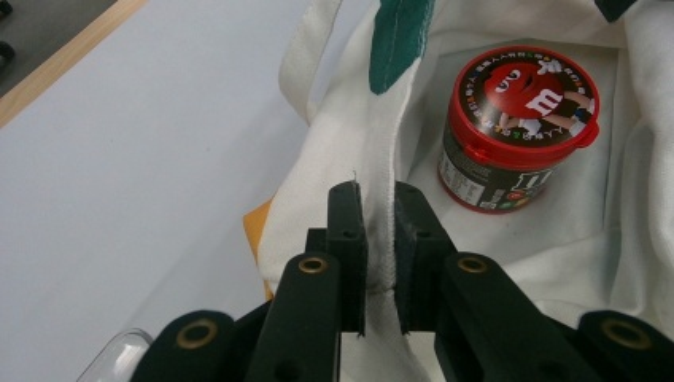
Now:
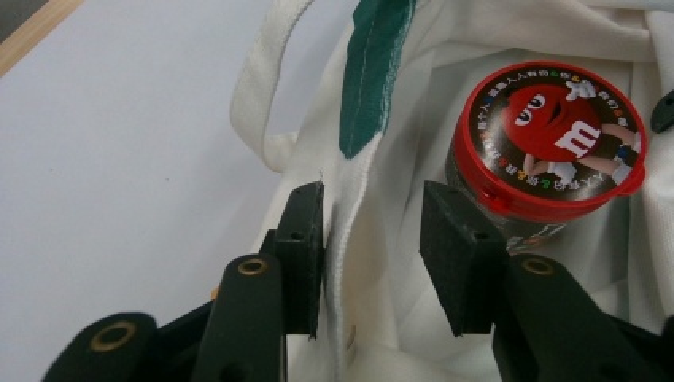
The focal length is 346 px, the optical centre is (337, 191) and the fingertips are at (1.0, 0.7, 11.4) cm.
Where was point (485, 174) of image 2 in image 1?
[470, 129]
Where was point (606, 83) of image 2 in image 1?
[571, 62]
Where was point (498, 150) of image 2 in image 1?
[480, 110]
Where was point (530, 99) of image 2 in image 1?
[508, 73]
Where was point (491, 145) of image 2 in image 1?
[476, 107]
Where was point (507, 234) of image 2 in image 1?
[491, 188]
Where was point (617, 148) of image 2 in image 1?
[575, 110]
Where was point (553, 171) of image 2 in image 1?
[523, 125]
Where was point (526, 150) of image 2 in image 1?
[502, 110]
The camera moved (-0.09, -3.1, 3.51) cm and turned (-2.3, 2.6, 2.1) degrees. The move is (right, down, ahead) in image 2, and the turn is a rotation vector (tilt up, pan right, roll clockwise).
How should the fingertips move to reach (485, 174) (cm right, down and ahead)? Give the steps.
Same point in image 1: (470, 129)
Lens distortion: small
With the camera's turn undone = (470, 129) rotated by (2.3, -2.6, -2.1) degrees = (451, 111)
Shift in y = 111 − 174 = -63 px
Pixels from centre = 111 − 191 = -80 px
Depth = (focal length × move down − pixels from centre × move ahead) / shift = (346 × (-3.1) − (-80) × 3.51) / (-63) = (-1072.6 − (-280.8)) / (-63) = -791.8 / (-63) = 12.6 cm
Right of the camera = (x − centre x) × depth / focal length = (485 − 337) × 12.6 / 346 = 5.4 cm
Down from the camera = (y − centre y) × depth / focal length = (174 − 191) × 12.6 / 346 = -0.6 cm
Offset = (right, down, depth) − fingertips = (5.4, -0.6, 12.6) − (1.0, 0.7, 11.4) = (4.4, -1.3, 1.2) cm
Between the fingers? no
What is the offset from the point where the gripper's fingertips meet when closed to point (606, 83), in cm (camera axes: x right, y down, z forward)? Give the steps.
Same point in image 1: (571, 62)
Lens distortion: small
With the camera's turn undone = (571, 62) rotated by (2.3, -2.6, -2.1) degrees = (547, 42)
Shift in x = 547 − 606 = -59 px
Pixels from centre = 547 − 337 = 210 px
Depth = (focal length × move right − pixels from centre × move ahead) / shift = (346 × (-0.09) − 210 × 3.51) / (-59) = (-31.14 − 737.1) / (-59) = -768.24 / (-59) = 13.0 cm
Right of the camera = (x − centre x) × depth / focal length = (606 − 337) × 13.0 / 346 = 10.1 cm
Down from the camera = (y − centre y) × depth / focal length = (83 − 191) × 13.0 / 346 = -4.1 cm
Offset = (right, down, depth) − fingertips = (10.1, -4.1, 13.0) − (1.0, 0.7, 11.4) = (9.1, -4.8, 1.6) cm
Between the fingers? no
